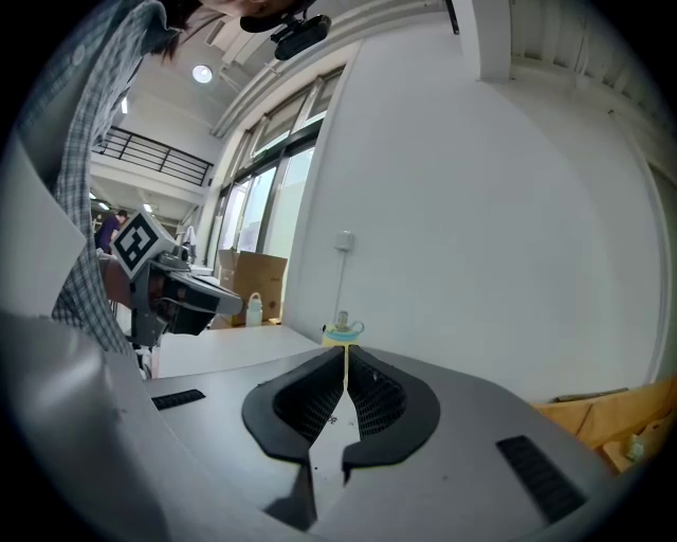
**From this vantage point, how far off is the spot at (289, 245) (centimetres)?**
154.6 cm.

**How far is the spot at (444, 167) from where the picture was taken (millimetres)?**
About 554 mm from the camera.

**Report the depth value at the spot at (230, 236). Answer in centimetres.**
I'd say 253.4 cm.

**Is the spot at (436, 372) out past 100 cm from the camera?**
no

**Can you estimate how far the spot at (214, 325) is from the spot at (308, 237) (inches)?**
Looks like 33.6 in.

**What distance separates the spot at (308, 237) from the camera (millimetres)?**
Roughly 930 mm from the viewpoint.

